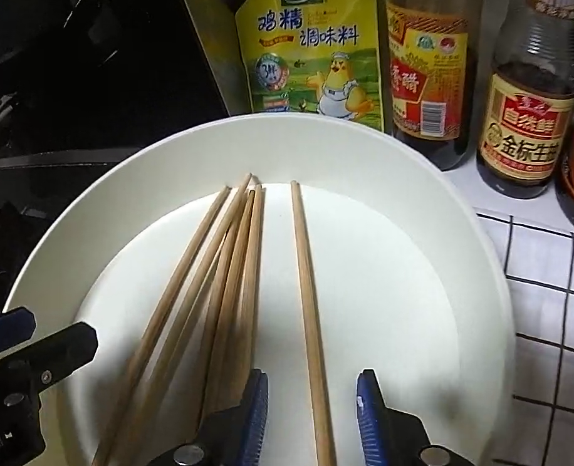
- depth difference (pixel [151, 73] farther than pixel [571, 136]): 0.096 m
- nearer of pixel [561, 247] and pixel [60, 228]: pixel [561, 247]
- range pixel [571, 136] to pixel [151, 73]: 0.343 m
- distance from camera to pixel [238, 309]: 0.225 m
- pixel [346, 323] depth estimate: 0.206 m
- pixel [467, 64] z distance from camera: 0.218 m
